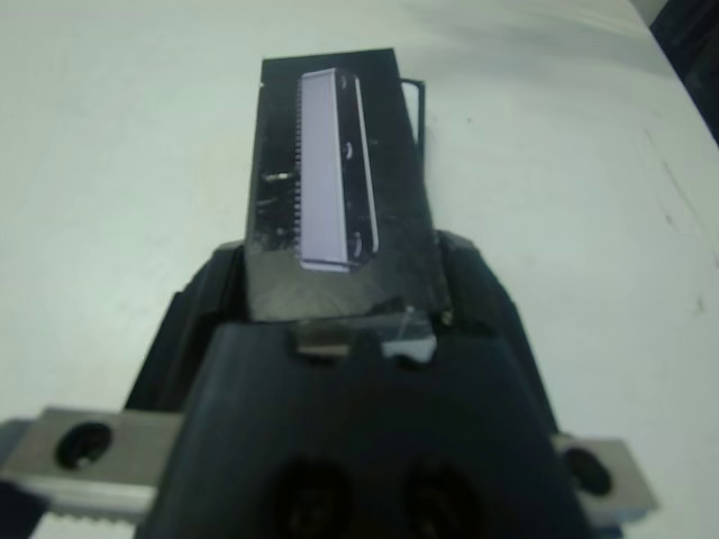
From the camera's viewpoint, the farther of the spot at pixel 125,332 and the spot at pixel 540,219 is the spot at pixel 540,219.
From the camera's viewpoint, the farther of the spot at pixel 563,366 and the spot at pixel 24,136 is the spot at pixel 24,136.
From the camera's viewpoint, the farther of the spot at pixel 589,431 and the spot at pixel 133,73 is the spot at pixel 133,73.
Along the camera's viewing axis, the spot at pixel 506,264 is 14.5 centimetres out.
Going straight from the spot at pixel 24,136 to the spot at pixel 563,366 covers 25.6 centimetres.
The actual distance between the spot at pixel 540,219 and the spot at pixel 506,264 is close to 3.5 centimetres.
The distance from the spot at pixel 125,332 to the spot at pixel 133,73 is 14.7 centimetres.
